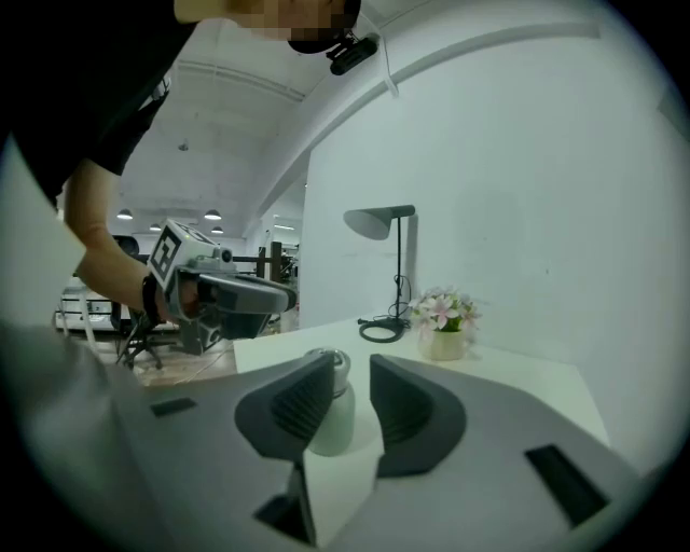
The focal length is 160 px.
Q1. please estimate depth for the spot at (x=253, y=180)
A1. 370.2cm

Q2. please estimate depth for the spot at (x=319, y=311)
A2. 118.5cm

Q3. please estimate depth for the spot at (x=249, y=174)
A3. 346.1cm

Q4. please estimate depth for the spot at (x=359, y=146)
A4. 88.3cm

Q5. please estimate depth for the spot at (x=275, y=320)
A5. 232.6cm

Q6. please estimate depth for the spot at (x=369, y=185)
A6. 82.4cm

